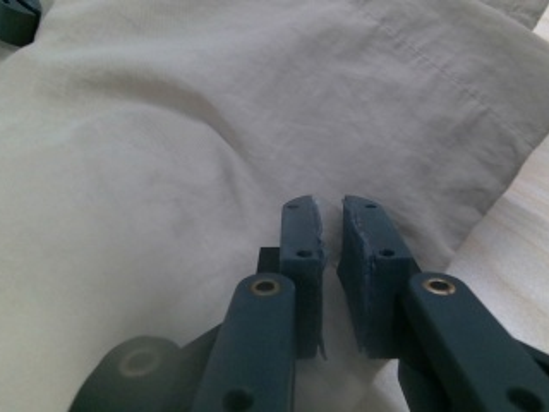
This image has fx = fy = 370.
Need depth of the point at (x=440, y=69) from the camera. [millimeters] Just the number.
115

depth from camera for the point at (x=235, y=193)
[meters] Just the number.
0.123

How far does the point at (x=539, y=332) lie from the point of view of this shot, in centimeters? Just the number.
10.6

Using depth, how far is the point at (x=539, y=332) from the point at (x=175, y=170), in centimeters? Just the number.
12.7

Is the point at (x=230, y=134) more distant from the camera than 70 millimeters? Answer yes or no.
Yes.

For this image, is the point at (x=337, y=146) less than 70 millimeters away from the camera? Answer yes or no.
No.

